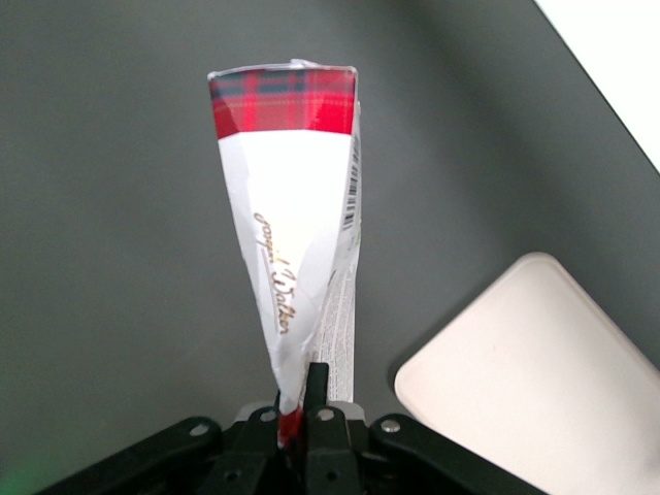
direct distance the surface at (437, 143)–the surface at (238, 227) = 431 mm
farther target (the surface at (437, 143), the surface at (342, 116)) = the surface at (437, 143)
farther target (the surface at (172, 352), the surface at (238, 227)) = the surface at (172, 352)
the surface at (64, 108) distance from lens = 495 mm
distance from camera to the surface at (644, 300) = 511 mm
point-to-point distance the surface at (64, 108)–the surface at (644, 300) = 773 mm
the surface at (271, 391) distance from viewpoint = 536 mm
